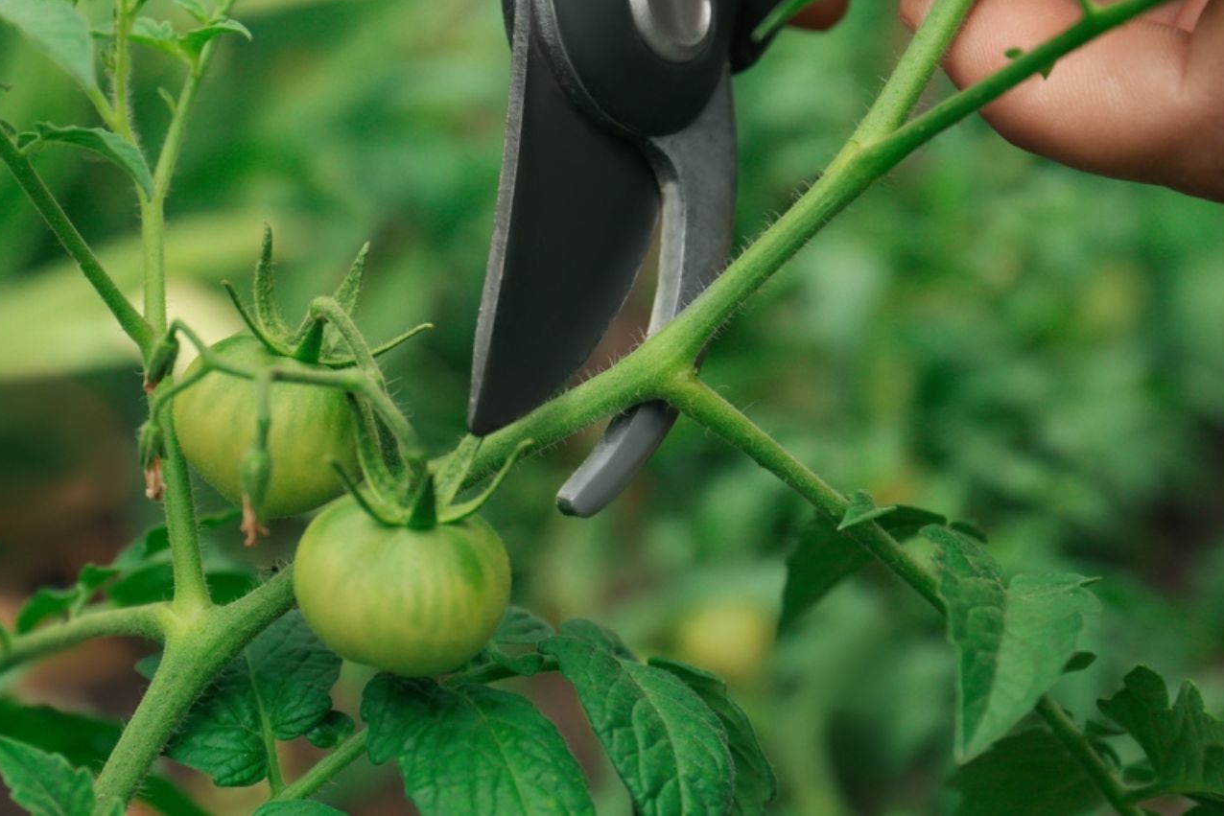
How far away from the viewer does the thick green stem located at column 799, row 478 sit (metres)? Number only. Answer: 0.28
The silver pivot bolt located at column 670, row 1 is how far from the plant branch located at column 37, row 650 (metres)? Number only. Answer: 0.13
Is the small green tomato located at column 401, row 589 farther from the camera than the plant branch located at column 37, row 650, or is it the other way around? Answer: plant branch
